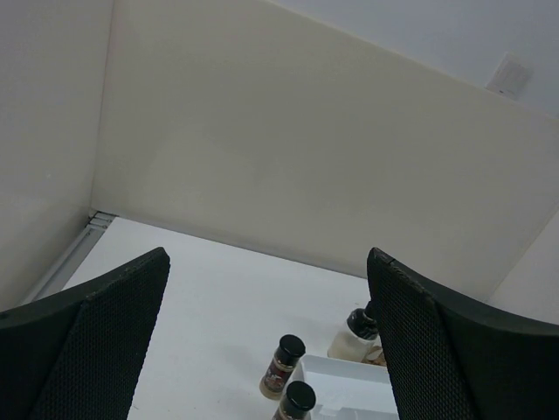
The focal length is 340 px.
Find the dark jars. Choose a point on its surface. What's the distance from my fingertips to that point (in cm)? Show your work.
Where the fingertips would meet: at (265, 251), depth ≈ 14.9 cm
Dark jars: at (281, 364), depth ≈ 50.9 cm
Ahead = object depth - fingertip depth = 50.9 - 14.9 = 36.0 cm
Right of the fingertips ≈ 0.9 cm
Down from the fingertips ≈ 20.8 cm
Distance = √(ahead² + right² + down²) = √(36.0² + 0.9² + 20.8²) = 41.6 cm
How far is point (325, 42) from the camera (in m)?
0.683
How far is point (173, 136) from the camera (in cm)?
75.8
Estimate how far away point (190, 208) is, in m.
0.851
